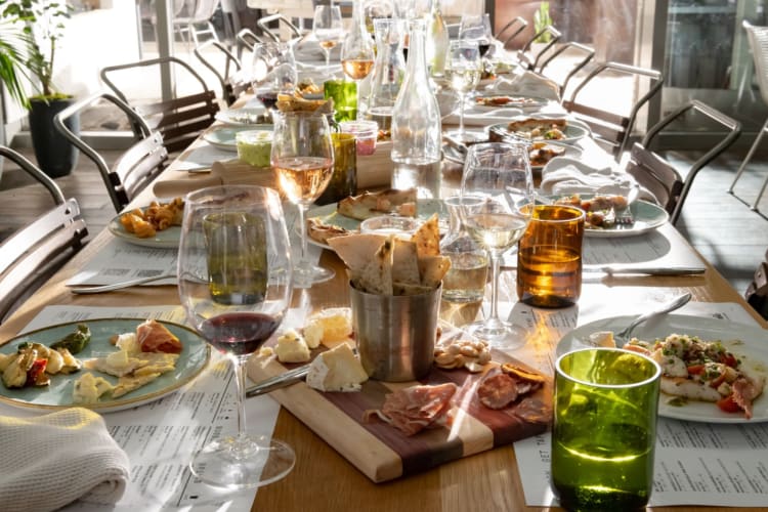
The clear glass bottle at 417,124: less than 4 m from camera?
yes
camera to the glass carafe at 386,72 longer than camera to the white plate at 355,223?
yes
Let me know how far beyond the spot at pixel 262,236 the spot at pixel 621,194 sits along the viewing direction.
0.71 m
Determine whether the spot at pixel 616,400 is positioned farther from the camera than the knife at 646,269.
no
